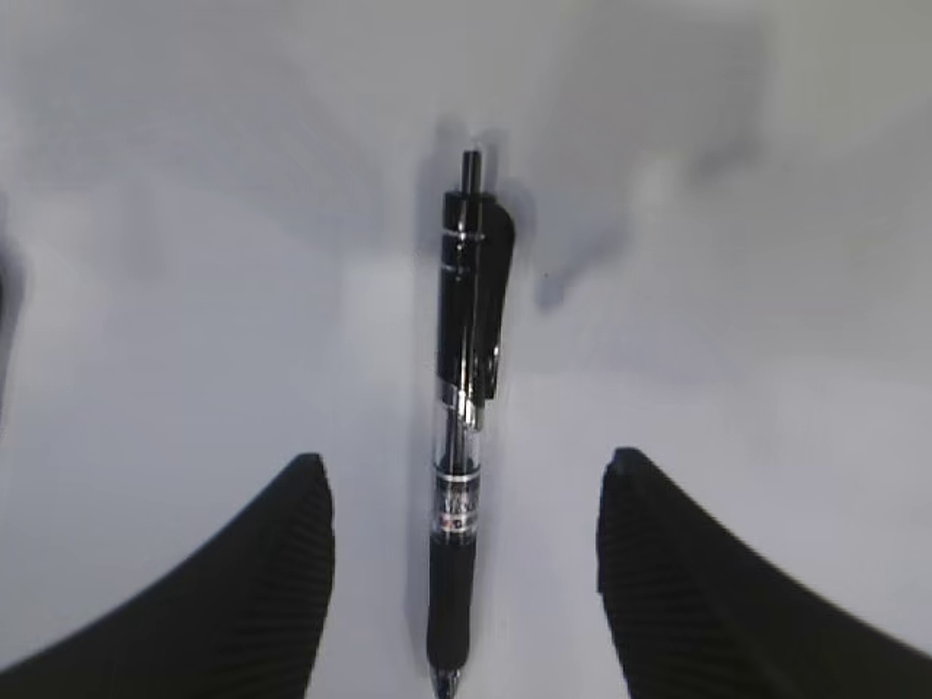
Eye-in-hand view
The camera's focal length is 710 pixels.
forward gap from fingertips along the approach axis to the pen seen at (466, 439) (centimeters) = 4
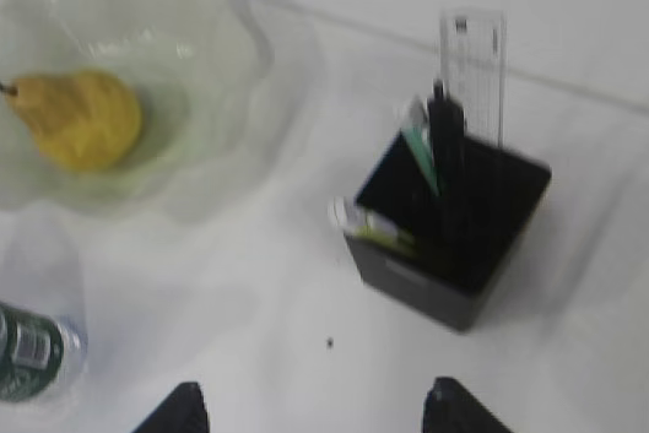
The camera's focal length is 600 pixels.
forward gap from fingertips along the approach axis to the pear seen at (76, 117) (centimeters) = 31
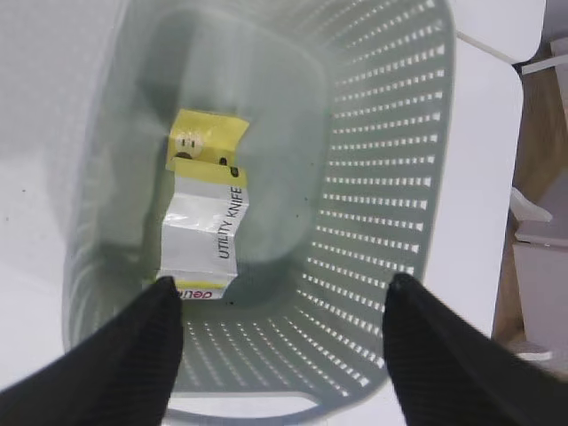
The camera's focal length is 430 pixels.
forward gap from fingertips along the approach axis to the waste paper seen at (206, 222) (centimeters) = 10
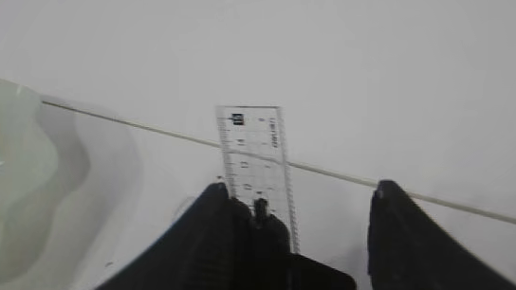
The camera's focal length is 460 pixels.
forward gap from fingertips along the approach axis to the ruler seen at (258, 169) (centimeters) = 6
